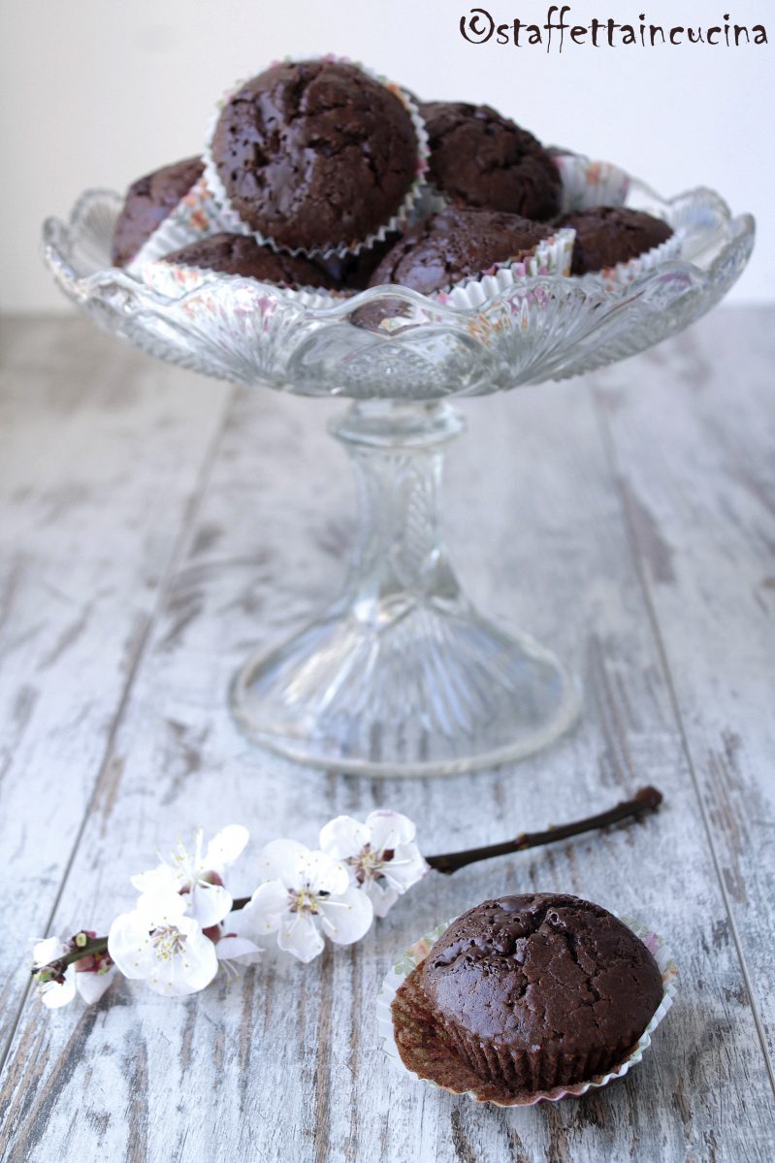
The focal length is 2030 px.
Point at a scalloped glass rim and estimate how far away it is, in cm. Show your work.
Position in the image: (421, 331)
Opposite edges: (95, 319), (735, 278)
Size in the image = sqrt((735 - 95)^2 + (319 - 278)^2) = 641 px
True size ≈ 18.8 cm
Distance = focal length * true size / size in the image = 2030 * 18.8 / 641 = 59.5 cm
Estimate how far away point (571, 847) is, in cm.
61.8
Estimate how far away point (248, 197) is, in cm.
61.2
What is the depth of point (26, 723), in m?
0.690
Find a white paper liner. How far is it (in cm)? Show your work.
Position in the image: (535, 1096)
Opposite edges: (377, 1017), (665, 1012)
Size in the image = sqrt((665 - 377)^2 + (1017 - 1012)^2) = 288 px
True size ≈ 7.7 cm
Distance = focal length * true size / size in the image = 2030 * 7.7 / 288 = 54.3 cm
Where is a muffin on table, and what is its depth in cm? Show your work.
Position in the image: (530, 995)
Opposite edges: (395, 1018), (660, 972)
Size in the image = sqrt((660 - 395)^2 + (1018 - 972)^2) = 269 px
True size ≈ 6.9 cm
Distance = focal length * true size / size in the image = 2030 * 6.9 / 269 = 52.1 cm
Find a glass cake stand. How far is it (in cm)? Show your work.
Position in the image: (400, 437)
Opposite edges: (394, 775), (405, 292)
Size in the image = sqrt((405 - 394)^2 + (775 - 292)^2) = 483 px
True size ≈ 16.1 cm
Distance = focal length * true size / size in the image = 2030 * 16.1 / 483 = 67.7 cm
